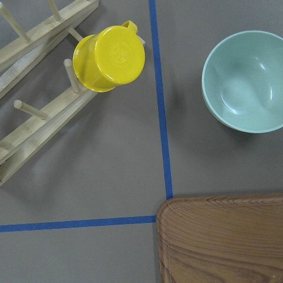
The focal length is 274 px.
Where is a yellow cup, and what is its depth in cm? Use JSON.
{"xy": [109, 56], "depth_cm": 31.2}
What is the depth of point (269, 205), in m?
0.38
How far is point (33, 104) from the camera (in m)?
0.43
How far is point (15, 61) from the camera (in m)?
0.39
